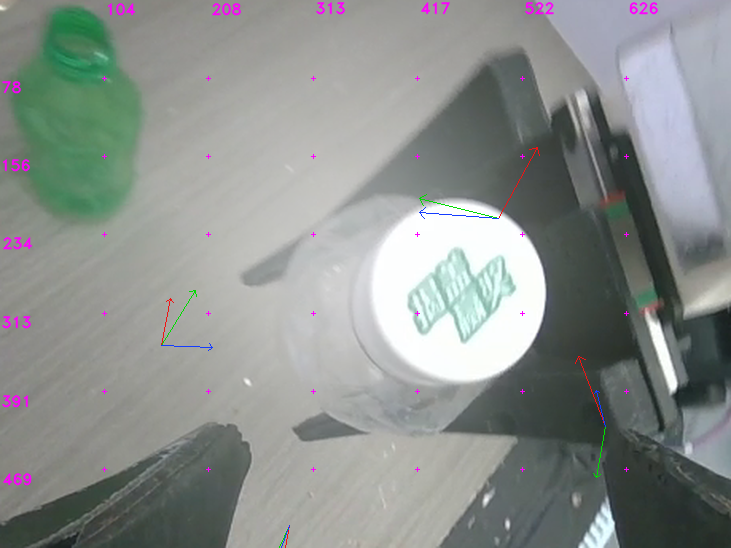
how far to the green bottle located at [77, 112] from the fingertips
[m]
0.273
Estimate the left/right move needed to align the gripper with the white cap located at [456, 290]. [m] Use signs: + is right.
0.007
